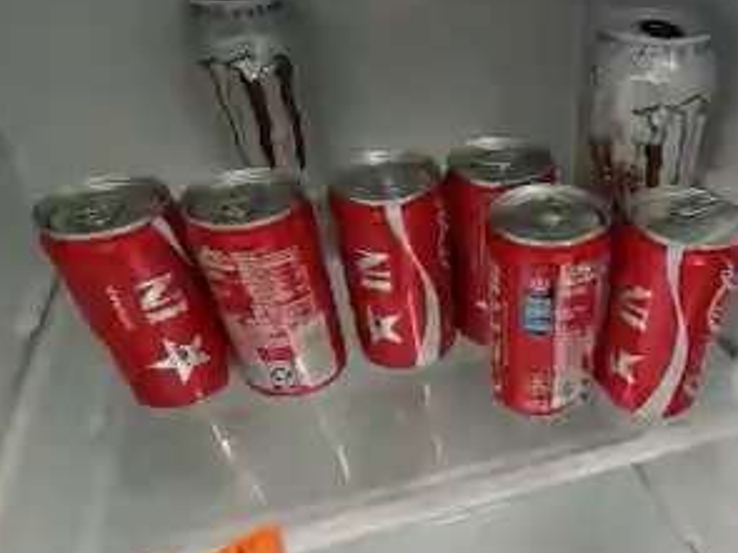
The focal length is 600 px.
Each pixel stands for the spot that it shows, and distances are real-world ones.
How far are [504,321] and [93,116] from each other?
0.953ft

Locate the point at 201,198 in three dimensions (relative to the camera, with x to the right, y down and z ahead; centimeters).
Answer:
(-7.0, -3.1, 30.3)

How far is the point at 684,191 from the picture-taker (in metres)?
0.263

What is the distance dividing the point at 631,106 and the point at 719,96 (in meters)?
0.063

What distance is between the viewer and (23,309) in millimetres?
402

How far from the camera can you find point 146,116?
1.424ft

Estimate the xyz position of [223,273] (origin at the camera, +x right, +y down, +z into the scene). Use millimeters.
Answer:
(-62, 1, 294)

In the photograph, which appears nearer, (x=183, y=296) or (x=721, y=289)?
(x=721, y=289)

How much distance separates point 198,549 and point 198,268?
0.129 m

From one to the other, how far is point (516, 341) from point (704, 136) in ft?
0.482

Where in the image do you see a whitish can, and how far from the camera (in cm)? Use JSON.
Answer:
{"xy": [654, 113], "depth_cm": 28.2}

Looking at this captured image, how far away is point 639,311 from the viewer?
25.6cm

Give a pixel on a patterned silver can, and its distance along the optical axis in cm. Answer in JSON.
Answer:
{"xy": [248, 71], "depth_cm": 36.8}

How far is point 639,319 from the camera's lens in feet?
0.844

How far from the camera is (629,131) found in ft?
0.953

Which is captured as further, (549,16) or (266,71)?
(549,16)

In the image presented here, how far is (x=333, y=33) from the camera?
42.3 cm

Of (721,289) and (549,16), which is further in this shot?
(549,16)

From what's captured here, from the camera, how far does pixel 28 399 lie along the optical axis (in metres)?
0.369
